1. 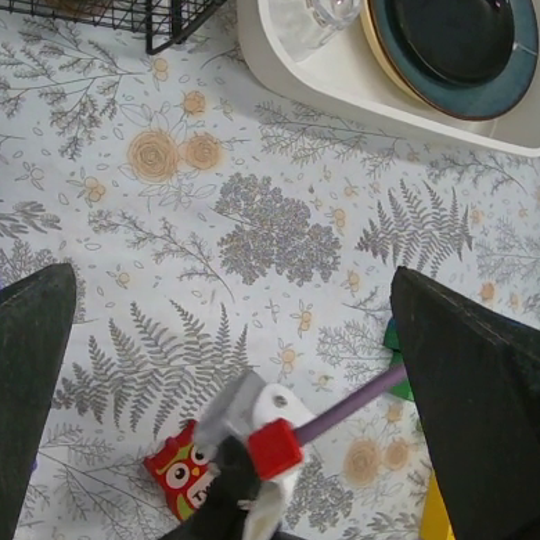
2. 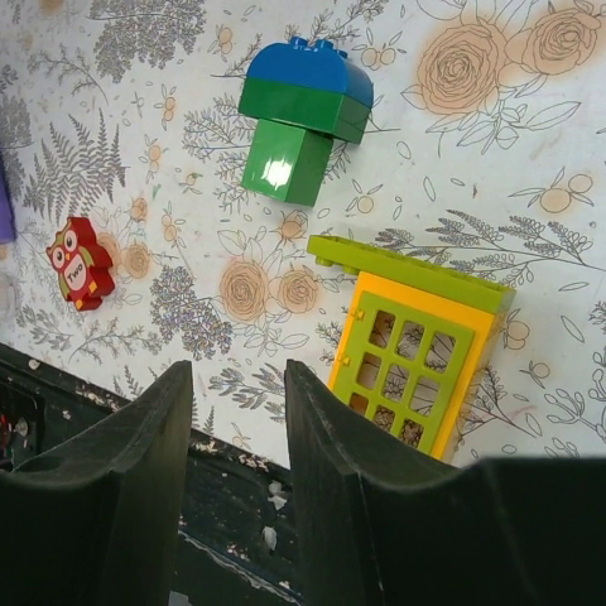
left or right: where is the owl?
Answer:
left
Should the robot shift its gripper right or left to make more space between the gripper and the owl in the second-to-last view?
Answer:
right
